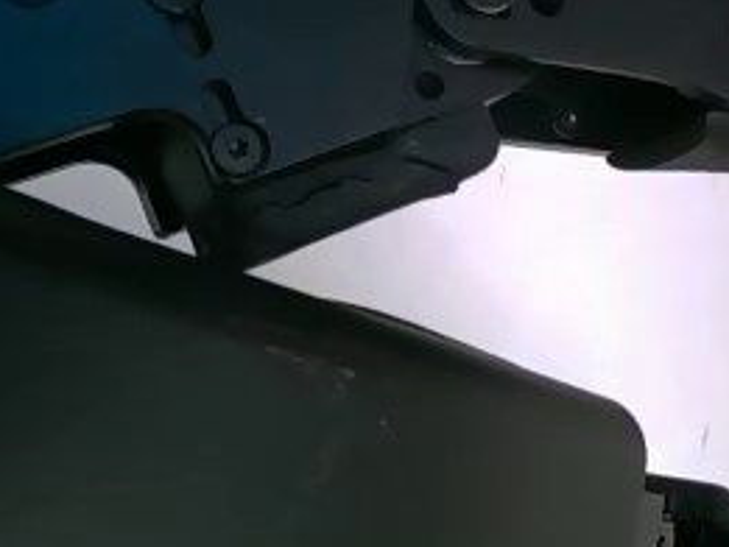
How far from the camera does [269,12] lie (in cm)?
7.9

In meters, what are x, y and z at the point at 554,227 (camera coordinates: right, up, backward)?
(0.067, 0.016, -0.384)

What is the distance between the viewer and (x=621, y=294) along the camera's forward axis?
427 mm

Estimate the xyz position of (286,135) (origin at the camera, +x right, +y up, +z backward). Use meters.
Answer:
(-0.005, 0.010, -0.079)

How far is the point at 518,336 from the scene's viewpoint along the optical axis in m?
0.374

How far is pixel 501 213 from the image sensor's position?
35.7 cm

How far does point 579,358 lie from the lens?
410mm

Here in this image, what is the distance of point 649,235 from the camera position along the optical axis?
435mm

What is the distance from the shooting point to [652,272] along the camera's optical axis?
0.441 meters

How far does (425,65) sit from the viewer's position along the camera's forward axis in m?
0.084

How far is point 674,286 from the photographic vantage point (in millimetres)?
457

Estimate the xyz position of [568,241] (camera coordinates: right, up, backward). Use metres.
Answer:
(0.073, 0.011, -0.392)
